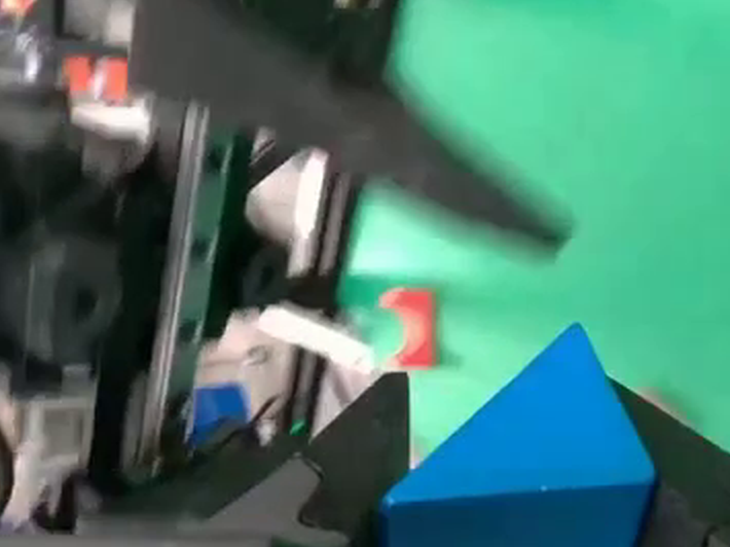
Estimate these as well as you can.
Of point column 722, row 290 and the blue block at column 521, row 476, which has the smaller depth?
The blue block at column 521, row 476
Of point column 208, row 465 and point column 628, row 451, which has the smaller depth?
Point column 628, row 451
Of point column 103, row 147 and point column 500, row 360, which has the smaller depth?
Point column 103, row 147
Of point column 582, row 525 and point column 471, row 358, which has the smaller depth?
Point column 582, row 525
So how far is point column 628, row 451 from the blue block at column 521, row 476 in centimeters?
1.3 cm
